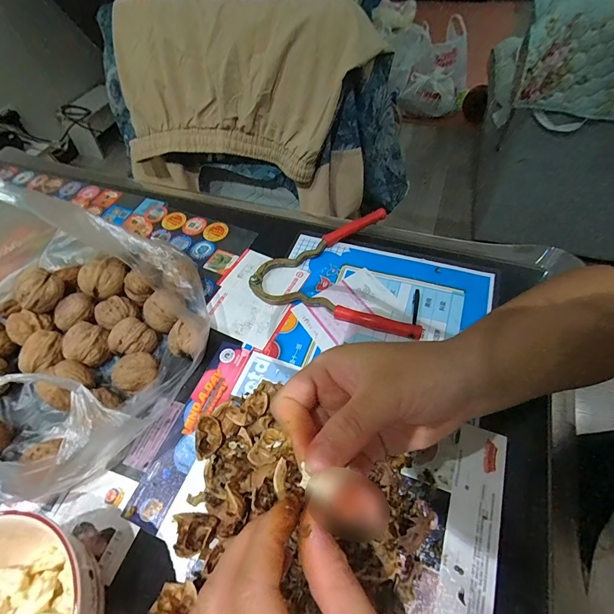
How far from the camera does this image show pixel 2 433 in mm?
278

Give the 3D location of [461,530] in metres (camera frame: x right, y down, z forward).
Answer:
(0.104, 0.150, 0.234)

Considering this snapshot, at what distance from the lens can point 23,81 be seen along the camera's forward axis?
169.0 centimetres

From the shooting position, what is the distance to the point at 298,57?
524mm

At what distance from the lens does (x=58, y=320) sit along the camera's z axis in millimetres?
324

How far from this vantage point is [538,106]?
3.132ft

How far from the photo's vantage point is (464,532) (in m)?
0.233

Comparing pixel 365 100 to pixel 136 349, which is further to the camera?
pixel 365 100

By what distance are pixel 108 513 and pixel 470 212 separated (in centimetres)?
158.6

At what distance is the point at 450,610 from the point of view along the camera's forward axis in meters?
0.210

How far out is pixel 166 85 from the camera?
59.7 centimetres

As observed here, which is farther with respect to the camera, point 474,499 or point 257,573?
point 474,499

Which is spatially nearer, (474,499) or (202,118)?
(474,499)

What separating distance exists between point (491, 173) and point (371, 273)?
117.5 centimetres

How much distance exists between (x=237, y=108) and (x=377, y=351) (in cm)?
56.0

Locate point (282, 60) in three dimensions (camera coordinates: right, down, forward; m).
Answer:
(-0.037, -0.375, 0.529)

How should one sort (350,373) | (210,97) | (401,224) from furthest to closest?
(401,224) > (210,97) > (350,373)

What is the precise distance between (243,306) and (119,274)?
123mm

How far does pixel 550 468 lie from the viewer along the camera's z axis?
11.80 inches

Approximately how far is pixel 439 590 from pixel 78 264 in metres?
0.401

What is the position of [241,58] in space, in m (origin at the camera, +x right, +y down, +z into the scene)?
(-0.102, -0.388, 0.543)

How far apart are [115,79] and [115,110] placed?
0.172 ft

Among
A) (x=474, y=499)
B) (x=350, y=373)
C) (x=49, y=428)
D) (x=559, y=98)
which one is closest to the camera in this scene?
(x=350, y=373)
